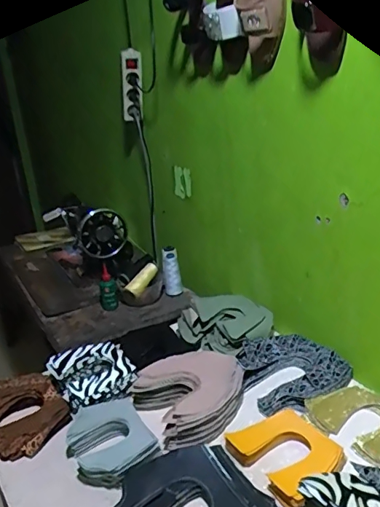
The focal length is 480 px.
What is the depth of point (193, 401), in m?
0.82
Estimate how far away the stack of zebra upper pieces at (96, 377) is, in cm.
91.7
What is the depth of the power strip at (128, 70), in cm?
128.2
